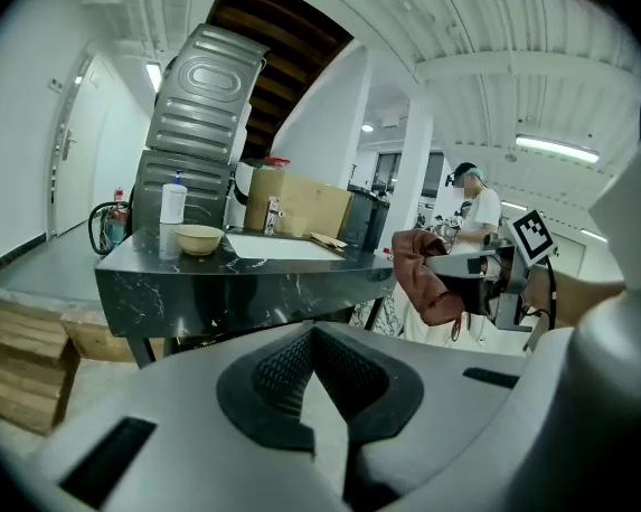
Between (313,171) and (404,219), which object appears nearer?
(313,171)

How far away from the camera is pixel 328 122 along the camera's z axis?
1.380 metres

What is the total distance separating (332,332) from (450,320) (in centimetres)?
20.3

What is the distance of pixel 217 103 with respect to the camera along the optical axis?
1.994ft

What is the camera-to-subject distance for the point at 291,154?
191.4 centimetres

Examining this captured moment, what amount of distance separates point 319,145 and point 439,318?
1.755 metres

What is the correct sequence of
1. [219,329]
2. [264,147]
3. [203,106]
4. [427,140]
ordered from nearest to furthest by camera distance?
[219,329] < [203,106] < [427,140] < [264,147]

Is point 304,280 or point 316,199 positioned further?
point 316,199

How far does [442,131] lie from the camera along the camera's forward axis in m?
2.022

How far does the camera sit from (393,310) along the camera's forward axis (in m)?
1.336

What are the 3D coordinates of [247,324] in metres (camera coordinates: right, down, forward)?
(-0.169, 0.165, 0.365)

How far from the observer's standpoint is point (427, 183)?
380.3cm

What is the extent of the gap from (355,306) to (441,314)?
1.527 meters

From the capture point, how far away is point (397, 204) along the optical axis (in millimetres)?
1781

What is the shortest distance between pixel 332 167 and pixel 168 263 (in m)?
1.402

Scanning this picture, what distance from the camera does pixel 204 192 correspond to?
77.8cm

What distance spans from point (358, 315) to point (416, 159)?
1.792 m

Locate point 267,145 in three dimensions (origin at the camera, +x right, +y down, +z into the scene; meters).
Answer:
(-0.835, -1.770, 2.306)

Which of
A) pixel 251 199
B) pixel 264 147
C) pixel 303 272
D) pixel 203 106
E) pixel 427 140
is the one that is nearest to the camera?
pixel 303 272

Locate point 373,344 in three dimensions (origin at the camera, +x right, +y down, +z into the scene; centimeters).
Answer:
(2.6, 4.5, 7.9)

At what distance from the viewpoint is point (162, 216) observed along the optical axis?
1.491ft

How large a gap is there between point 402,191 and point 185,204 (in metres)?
1.989

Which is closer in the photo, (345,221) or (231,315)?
(231,315)
